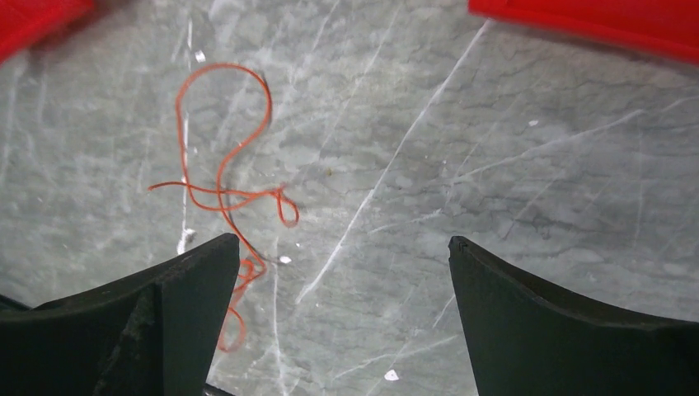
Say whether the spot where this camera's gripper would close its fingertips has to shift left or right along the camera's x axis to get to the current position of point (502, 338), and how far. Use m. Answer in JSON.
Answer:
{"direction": "right", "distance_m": 0.044}

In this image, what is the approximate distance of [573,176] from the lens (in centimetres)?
18.1

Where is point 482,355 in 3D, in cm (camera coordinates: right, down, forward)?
(3.9, 4.8, 10.8)

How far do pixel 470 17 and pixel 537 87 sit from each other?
4.8 centimetres

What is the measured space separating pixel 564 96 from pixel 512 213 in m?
0.064

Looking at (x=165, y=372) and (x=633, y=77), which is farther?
(x=633, y=77)

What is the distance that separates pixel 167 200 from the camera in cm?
26.3

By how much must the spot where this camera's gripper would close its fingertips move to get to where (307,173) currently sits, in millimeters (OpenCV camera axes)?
(-24, -33, 75)

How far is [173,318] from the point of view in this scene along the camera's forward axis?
0.314ft

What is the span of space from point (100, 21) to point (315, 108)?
0.554 feet

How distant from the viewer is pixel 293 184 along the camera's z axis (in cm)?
22.9

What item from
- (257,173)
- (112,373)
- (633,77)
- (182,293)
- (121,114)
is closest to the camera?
(112,373)

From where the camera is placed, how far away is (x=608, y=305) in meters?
0.080

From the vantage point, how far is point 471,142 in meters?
0.192

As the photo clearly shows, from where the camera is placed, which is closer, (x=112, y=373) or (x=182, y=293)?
(x=112, y=373)

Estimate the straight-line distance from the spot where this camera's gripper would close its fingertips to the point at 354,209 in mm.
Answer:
72

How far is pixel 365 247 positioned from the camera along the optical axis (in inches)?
8.84

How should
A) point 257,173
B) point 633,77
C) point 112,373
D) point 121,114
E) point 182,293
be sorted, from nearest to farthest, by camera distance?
1. point 112,373
2. point 182,293
3. point 633,77
4. point 257,173
5. point 121,114

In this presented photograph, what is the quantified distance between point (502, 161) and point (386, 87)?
0.075 meters

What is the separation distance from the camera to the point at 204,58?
22.7 cm

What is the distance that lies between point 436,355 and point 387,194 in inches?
4.30

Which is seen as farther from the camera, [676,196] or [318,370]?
[318,370]

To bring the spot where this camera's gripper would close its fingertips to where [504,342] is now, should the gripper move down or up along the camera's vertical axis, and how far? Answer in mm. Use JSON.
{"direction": "down", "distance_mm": 19}

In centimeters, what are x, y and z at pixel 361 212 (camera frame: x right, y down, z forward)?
(0.3, 1.0, 22.0)

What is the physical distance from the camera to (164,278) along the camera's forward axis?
0.093 meters

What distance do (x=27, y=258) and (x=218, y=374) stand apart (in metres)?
0.214

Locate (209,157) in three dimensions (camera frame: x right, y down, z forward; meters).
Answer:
(-0.100, -0.026, 0.243)
